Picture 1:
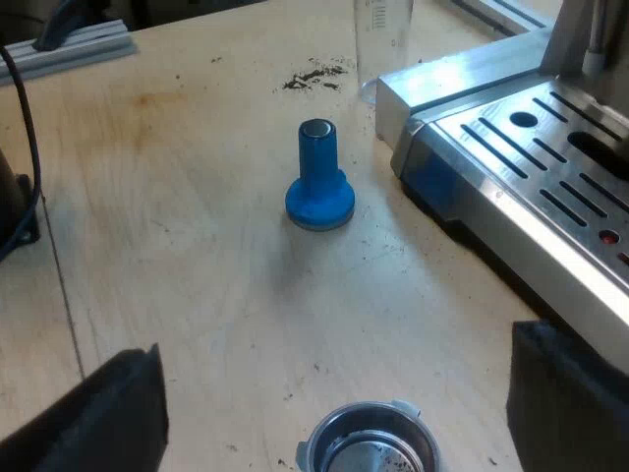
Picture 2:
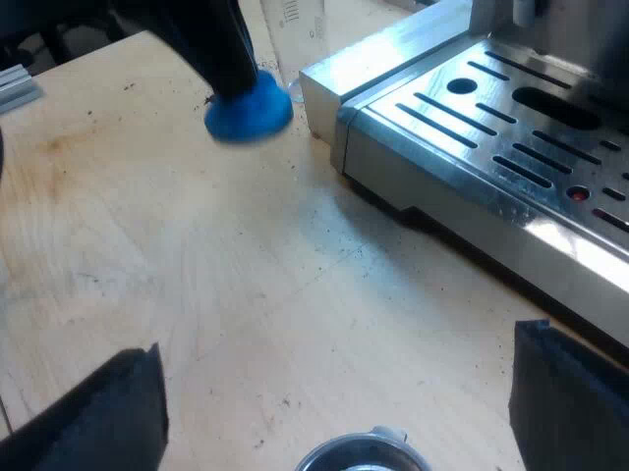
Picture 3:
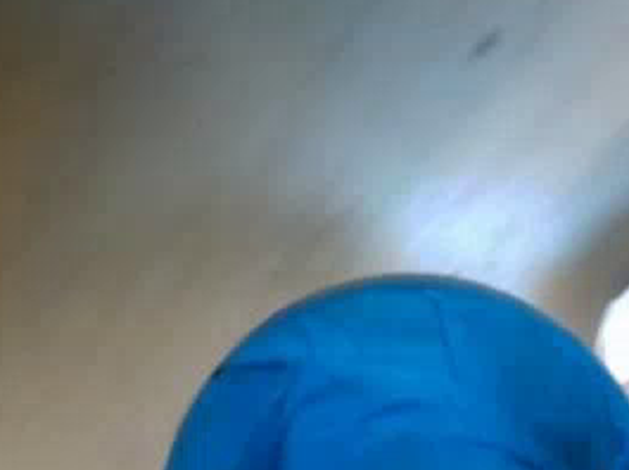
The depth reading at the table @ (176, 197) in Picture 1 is 45.5cm.
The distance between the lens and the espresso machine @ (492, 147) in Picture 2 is 33.2cm.
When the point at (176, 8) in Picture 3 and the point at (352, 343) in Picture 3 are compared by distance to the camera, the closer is the point at (352, 343) in Picture 3.
